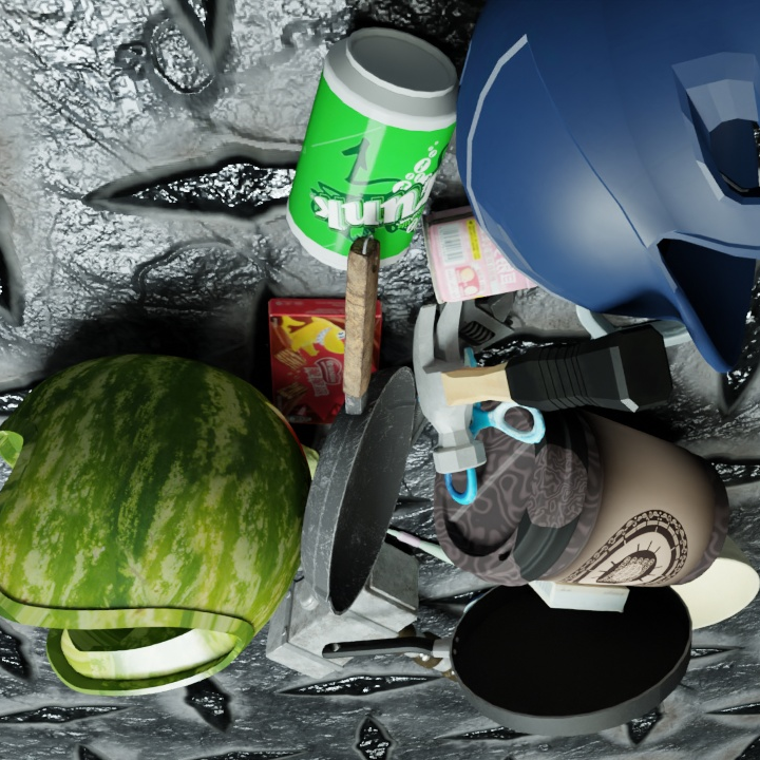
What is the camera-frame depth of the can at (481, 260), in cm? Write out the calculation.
Edges: (437, 302), (535, 282)
Physical span parallel to the image plane ~ 7.2 cm
Span in pixels = sqrt((535 - 437)**2 + (302 - 282)**2) = 100 px
Focal length ~ 970 px
Depth = focal length * physical span / span in pixels = 970 * 7.2 / 100 = 69.8 cm
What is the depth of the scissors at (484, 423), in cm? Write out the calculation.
Edges: (471, 346), (470, 504)
Physical span parallel to the image plane ~ 12.9 cm
Span in pixels = sqrt((471 - 470)**2 + (504 - 346)**2) = 158 px
Depth = focal length * physical span / span in pixels = 970 * 12.9 / 158 = 79.2 cm
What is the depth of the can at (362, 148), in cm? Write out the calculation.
Edges: (404, 31), (342, 269)
Physical span parallel to the image plane ~ 15.7 cm
Span in pixels = sqrt((404 - 342)**2 + (269 - 31)**2) = 246 px
Depth = focal length * physical span / span in pixels = 970 * 15.7 / 246 = 61.9 cm
